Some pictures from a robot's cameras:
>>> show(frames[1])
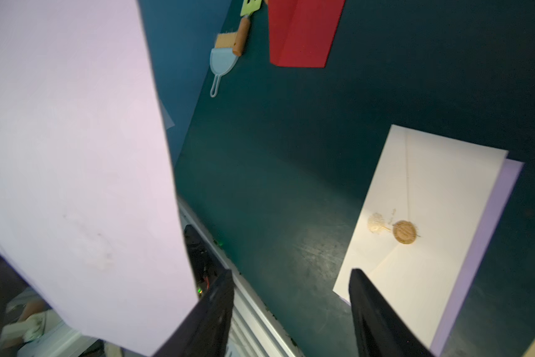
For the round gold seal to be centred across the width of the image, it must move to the left.
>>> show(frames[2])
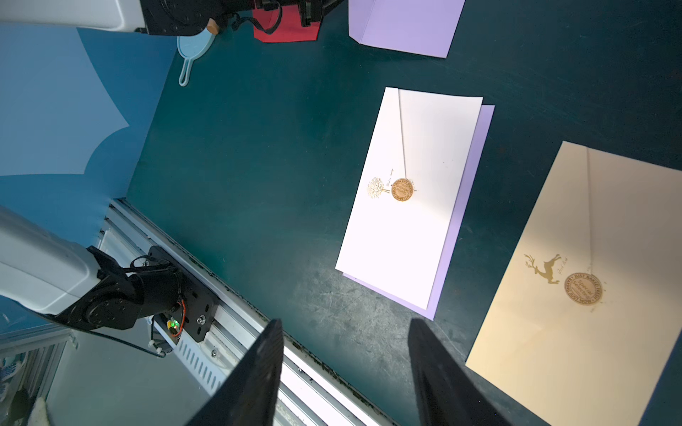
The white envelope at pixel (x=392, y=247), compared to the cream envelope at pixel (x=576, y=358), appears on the left side in the image.
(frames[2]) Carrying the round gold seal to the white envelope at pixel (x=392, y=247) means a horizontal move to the left in the frame.
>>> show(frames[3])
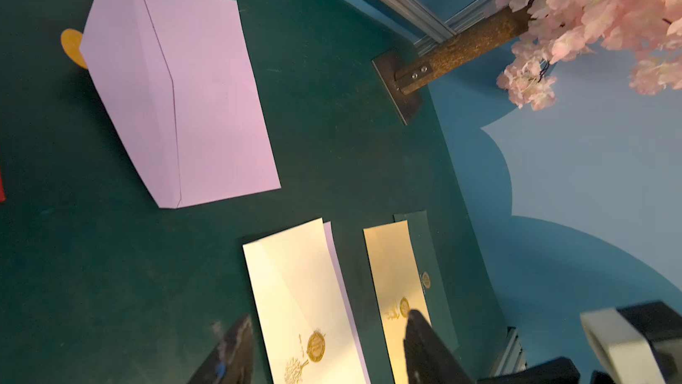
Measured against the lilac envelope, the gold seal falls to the right in the image.
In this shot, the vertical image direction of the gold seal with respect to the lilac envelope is down.
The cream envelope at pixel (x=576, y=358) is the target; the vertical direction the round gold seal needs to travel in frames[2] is down.
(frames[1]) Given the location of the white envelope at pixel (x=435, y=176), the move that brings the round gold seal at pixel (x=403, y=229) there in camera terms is 0.030 meters to the right, 0.060 meters up and 0.010 meters back.
